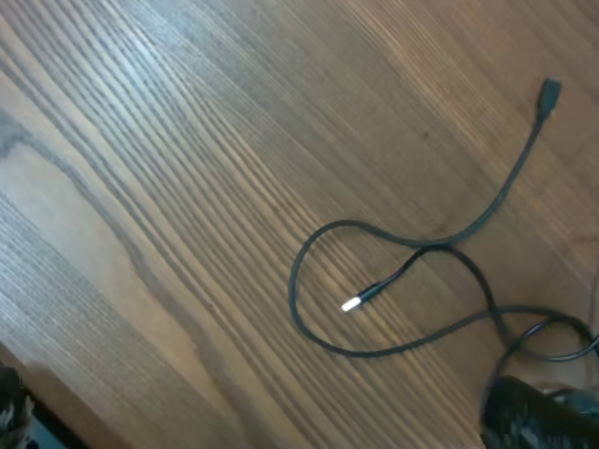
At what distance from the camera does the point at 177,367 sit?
344 millimetres

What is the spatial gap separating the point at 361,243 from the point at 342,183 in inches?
1.83

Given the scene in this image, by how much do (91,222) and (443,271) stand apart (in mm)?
263

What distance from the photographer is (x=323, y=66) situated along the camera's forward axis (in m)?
0.359

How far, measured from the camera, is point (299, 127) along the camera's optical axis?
35.6 cm

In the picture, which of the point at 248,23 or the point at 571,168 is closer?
the point at 248,23

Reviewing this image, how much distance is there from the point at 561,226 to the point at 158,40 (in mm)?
335

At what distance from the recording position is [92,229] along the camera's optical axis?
0.334 metres

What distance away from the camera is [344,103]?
361 mm

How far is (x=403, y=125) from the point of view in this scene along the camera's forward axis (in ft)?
1.207

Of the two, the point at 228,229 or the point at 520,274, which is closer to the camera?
the point at 228,229

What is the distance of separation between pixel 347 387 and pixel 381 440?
0.049 m

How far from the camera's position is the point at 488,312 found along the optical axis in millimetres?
379

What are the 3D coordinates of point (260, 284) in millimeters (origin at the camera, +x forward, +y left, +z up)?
(353, 29, -44)

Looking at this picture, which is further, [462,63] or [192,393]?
[462,63]

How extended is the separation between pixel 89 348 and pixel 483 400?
298 millimetres

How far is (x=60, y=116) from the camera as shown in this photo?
330 millimetres

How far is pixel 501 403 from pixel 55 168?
1.067 ft

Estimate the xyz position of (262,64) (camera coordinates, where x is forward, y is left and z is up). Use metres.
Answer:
(0.352, 0.028, 0.117)

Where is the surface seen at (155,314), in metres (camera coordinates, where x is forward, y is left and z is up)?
(0.341, 0.104, -0.065)

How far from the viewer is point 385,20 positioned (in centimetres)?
36.6
